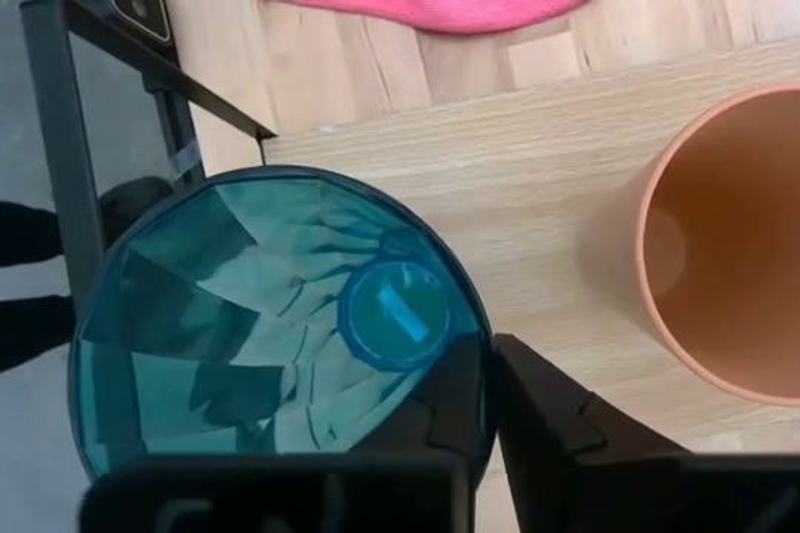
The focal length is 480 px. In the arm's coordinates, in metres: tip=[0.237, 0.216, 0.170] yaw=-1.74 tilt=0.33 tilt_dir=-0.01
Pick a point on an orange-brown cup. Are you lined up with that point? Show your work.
Orange-brown cup: pixel (777, 245)
Where the gripper would land: (481, 295)
Gap right in the picture ≈ 0.111 m
Gap up in the picture ≈ 0.026 m
Picture right, in the arm's axes = (cos(yaw), sin(yaw)) = (cos(-1.74), sin(-1.74)) = (-0.168, -0.986)
Picture up, in the arm's axes = (-sin(yaw), cos(yaw)) = (0.986, -0.168)
Move = gap right × picture right + gap up × picture up = 0.111 × (-0.168, -0.986) + 0.026 × (0.986, -0.168) = (0.007, -0.114) m
Goal = tip + move = (0.237, 0.216) + (0.007, -0.114) = (0.244, 0.102) m
Length of the move = √(0.007² + (-0.114)²) = 0.114 m
Lined up (within 0.02 m)? 0.114 ≥ 0.02, so no
